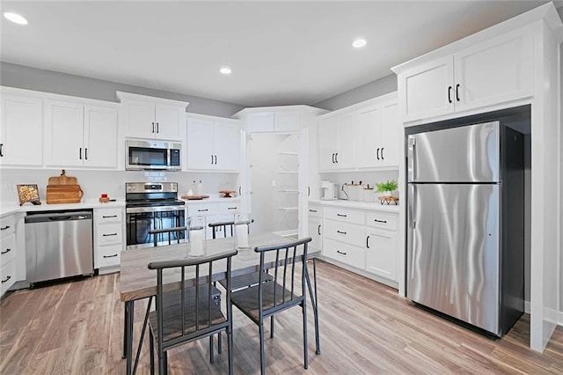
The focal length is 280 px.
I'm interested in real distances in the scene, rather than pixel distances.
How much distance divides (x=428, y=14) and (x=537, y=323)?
105 inches

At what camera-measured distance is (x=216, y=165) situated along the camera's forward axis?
4.79 m

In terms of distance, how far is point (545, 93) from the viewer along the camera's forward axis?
2084mm

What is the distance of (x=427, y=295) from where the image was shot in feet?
8.73

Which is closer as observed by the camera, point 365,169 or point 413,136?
point 413,136

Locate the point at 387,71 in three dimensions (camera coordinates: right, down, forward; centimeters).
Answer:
(144, -157, 378)

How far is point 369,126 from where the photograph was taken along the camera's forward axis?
384 centimetres

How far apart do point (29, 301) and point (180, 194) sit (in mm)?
2309

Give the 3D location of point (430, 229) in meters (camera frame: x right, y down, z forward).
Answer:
(1.41, 0.40, 2.63)

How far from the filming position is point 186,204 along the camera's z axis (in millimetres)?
4230

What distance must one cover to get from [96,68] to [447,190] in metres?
4.38

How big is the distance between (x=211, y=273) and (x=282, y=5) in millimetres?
2207

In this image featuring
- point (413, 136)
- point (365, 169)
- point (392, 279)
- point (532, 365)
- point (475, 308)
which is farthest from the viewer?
point (365, 169)

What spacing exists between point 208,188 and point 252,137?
1350mm

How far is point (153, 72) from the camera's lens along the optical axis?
12.5 ft

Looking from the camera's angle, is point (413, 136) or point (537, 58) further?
point (413, 136)

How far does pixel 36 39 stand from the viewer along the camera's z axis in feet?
9.58

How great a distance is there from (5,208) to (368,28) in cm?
455

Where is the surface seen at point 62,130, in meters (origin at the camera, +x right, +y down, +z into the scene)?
(-2.89, -0.75, 3.65)

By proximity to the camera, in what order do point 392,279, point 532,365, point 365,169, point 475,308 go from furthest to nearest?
point 365,169, point 392,279, point 475,308, point 532,365

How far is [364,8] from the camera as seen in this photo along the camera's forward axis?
2.39 m

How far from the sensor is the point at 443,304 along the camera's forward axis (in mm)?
2533

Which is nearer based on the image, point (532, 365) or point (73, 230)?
point (532, 365)
